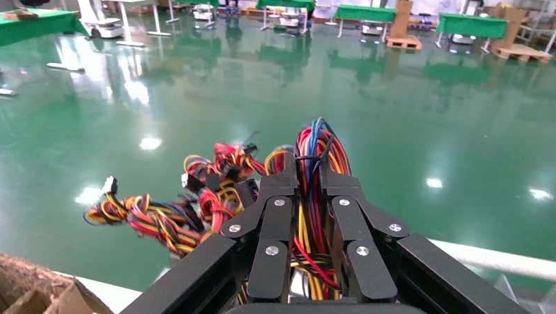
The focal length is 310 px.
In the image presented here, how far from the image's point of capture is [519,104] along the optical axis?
10.411 feet

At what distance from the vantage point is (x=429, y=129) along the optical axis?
2.707 meters

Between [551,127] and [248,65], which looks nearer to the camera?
[551,127]

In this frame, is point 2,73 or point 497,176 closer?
point 497,176

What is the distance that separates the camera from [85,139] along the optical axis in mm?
2339

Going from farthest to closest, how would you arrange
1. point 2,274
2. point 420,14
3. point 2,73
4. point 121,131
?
1. point 420,14
2. point 2,73
3. point 121,131
4. point 2,274

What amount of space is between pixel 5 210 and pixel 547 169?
3.551 metres

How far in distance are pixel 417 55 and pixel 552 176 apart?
3.052 m

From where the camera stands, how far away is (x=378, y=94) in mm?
3325

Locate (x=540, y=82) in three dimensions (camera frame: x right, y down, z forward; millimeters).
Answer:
(3376, -964, 3819)

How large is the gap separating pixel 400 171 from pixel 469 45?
432.2cm

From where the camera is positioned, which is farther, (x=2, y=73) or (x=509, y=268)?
(x=2, y=73)

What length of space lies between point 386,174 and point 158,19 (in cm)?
564.7

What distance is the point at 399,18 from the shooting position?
5226mm

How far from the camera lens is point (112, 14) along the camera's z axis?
17.482 feet

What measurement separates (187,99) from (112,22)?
121.44 inches

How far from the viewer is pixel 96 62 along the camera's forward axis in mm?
3870

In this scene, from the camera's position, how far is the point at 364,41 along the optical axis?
207.18 inches

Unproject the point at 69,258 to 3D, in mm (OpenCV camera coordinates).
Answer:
(-985, 483, 1456)

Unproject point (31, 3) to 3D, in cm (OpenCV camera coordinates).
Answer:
(-405.0, -251.9, 512.1)

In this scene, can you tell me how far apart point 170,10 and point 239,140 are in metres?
5.191

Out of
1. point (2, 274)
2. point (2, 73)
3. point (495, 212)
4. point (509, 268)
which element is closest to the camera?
point (2, 274)

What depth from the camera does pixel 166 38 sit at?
16.140 ft
